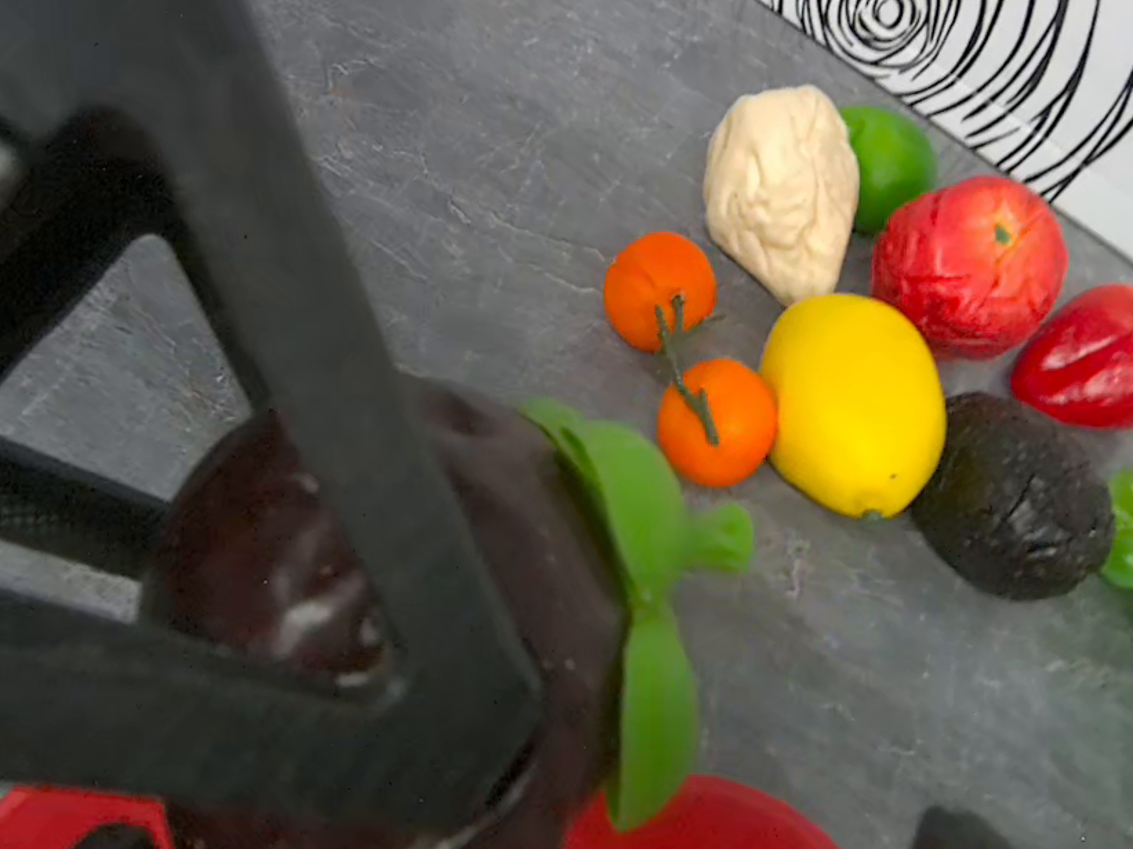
Should someone behind the camera, looking the same way, grab the dark fruit at 1017,508 with their left or right hand if they want to reach across their body? left
If a crop mistakenly cut the lemon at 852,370 out of the photo, which half was removed, right or left? right
If the lemon is the target, which direction of camera turn would correct the aim, left or right? right
